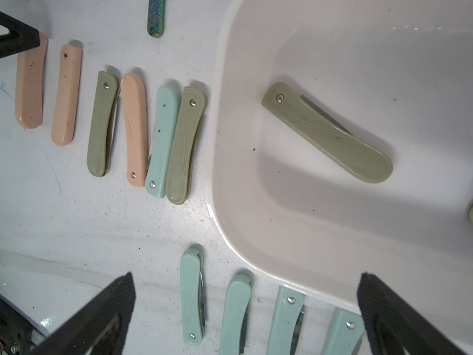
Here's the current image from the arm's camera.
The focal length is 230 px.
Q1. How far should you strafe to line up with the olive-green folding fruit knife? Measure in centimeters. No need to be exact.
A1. 6 to the right

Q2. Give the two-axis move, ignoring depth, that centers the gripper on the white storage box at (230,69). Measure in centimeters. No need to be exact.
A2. 1 to the left, then 7 up

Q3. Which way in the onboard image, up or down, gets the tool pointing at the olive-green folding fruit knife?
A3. up

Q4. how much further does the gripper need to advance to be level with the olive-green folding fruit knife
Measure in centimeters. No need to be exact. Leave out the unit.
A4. 10

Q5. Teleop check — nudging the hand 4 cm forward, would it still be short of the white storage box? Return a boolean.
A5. True

